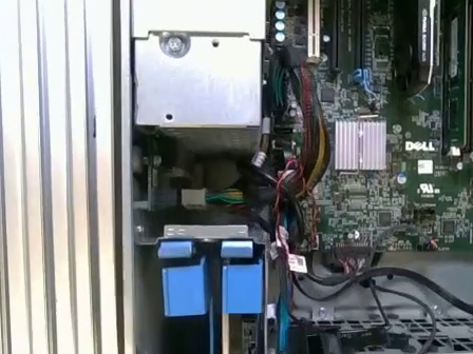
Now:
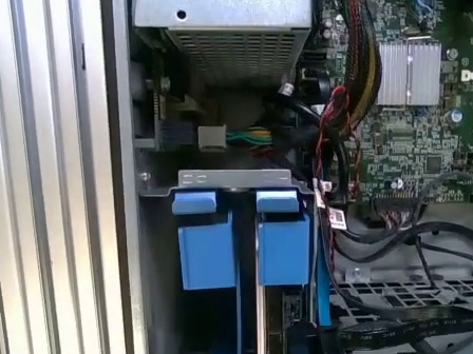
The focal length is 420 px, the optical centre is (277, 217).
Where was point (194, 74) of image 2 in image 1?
[181, 149]
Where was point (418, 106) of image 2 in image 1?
[370, 171]
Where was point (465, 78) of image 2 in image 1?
[408, 148]
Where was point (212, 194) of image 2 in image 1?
[189, 243]
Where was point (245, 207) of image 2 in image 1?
[214, 253]
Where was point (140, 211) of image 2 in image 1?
[135, 255]
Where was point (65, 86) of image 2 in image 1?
[78, 151]
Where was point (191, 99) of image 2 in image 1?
[179, 169]
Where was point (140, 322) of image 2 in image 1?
[131, 340]
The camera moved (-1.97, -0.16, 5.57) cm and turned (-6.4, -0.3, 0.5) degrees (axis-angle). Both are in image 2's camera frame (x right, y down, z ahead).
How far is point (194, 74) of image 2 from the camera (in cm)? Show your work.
In image 1: (181, 149)
Lens distortion: small
Without the rotation = (181, 149) rotated by (6.4, 0.3, -0.5) degrees = (180, 101)
Parallax in y = 101 - 74 = 27 px
Pixels from centre = 101 - 217 = -116 px
Depth = (focal length * move down - pixels from centre * move ahead) / parallax = (420 * (-0.16) - (-116) * 5.57) / 27 = (-67.2 - (-646.12)) / 27 = 578.92 / 27 = 21.4 cm
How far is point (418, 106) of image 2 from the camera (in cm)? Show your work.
In image 1: (370, 171)
Lens distortion: small
Without the rotation = (370, 171) rotated by (6.4, 0.3, -0.5) degrees = (373, 122)
Parallax in x = 373 - 418 = -45 px
Pixels from centre = 373 - 277 = 96 px
Depth = (focal length * move right - pixels from centre * move ahead) / parallax = (420 * (-1.97) - 96 * 5.57) / (-45) = (-827.4 - 534.72) / (-45) = -1362.12 / (-45) = 30.3 cm
